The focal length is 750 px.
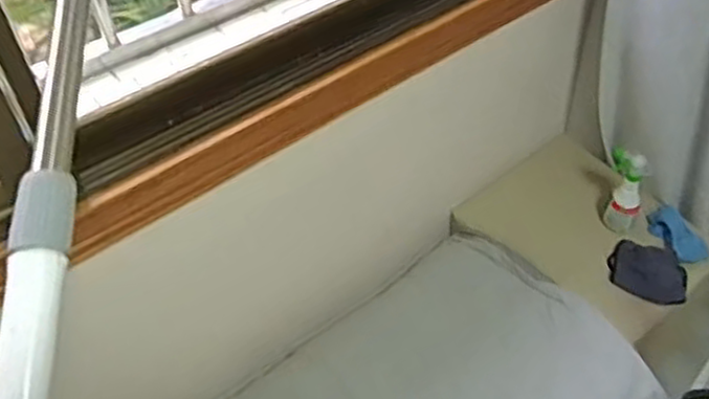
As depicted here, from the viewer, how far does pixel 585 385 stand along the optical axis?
1.289 m

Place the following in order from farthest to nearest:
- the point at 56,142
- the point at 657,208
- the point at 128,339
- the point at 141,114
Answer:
the point at 657,208 > the point at 128,339 > the point at 141,114 > the point at 56,142

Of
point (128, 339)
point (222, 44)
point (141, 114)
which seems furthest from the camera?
point (128, 339)

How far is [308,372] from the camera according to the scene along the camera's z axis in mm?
1401

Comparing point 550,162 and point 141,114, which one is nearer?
point 141,114

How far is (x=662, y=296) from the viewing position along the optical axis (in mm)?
1459

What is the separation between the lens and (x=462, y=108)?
168.4cm

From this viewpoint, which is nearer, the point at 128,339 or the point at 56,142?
the point at 56,142

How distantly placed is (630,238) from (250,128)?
2.805ft

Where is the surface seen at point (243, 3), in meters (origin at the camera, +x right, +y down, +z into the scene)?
(-0.180, -0.329, 1.292)

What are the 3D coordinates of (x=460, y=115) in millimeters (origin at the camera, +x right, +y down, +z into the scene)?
(242, -191, 1690)

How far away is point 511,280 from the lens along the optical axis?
145.5 centimetres

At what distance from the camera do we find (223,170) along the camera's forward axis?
1.138m

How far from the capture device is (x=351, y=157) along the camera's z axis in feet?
5.454

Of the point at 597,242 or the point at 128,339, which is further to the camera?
the point at 597,242

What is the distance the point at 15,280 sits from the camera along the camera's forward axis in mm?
495

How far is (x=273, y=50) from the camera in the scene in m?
1.140

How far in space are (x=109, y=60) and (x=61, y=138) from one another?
2.397 feet

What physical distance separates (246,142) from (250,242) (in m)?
0.480

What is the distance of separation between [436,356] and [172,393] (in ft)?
1.635

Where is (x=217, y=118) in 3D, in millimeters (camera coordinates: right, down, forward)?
(-191, -117, 1123)

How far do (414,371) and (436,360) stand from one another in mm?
42

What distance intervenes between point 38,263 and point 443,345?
939mm
